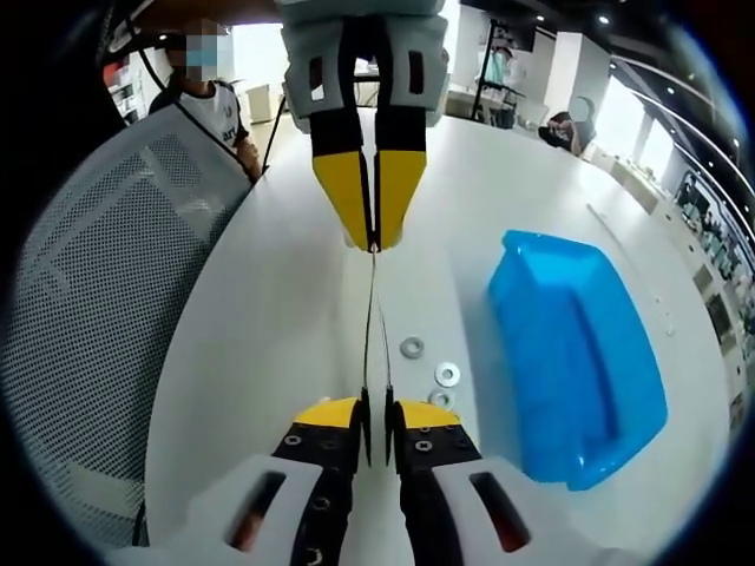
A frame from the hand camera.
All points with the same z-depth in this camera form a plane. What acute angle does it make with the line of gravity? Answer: 50°
